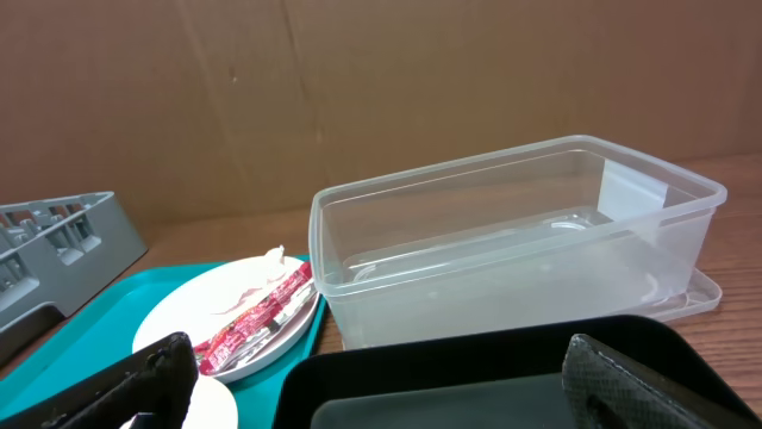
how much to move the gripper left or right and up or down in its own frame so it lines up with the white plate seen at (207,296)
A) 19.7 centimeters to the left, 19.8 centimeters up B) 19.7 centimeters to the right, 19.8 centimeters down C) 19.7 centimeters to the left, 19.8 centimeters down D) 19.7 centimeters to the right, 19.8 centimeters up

C

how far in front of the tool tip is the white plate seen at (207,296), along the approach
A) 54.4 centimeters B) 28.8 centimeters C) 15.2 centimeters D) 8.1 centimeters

B

